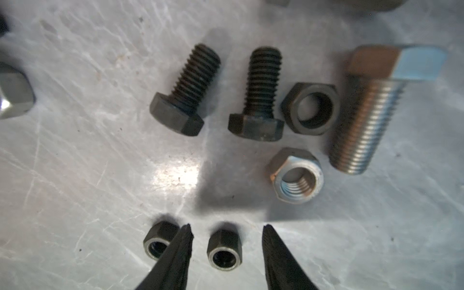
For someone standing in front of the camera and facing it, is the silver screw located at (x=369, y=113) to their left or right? left
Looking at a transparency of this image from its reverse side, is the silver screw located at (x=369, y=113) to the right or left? left
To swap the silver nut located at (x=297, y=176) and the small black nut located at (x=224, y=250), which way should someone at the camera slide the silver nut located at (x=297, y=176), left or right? left
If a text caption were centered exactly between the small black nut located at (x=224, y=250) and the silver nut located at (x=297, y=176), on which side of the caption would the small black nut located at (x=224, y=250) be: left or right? left
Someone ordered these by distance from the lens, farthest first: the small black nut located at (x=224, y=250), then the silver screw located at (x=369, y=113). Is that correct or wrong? correct
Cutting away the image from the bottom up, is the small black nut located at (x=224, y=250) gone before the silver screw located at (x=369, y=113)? yes
